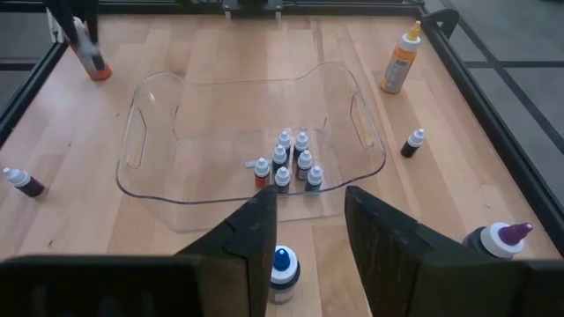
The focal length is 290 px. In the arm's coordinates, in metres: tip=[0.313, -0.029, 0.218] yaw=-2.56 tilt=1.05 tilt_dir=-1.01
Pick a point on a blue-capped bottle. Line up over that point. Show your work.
Blue-capped bottle: pixel (282, 268)
Where the gripper would land: below the picture
Offset right in the picture ≈ -0.004 m
Offset up in the picture ≈ 0.024 m
Picture right, in the arm's axes = (cos(yaw), sin(yaw)) = (cos(-2.56), sin(-2.56)) = (-0.836, -0.549)
Picture up, in the arm's axes = (-sin(yaw), cos(yaw)) = (0.549, -0.836)
Move = offset right × picture right + offset up × picture up = -0.004 × (-0.836, -0.549) + 0.024 × (0.549, -0.836) = (0.017, -0.018) m
New position = tip + move = (0.313, -0.029) + (0.017, -0.018) = (0.330, -0.047) m
Length of the move = √(0.017² + (-0.018)²) = 0.025 m
Lined up before moving (within 0.02 m)? 0.025 ≥ 0.02, so no
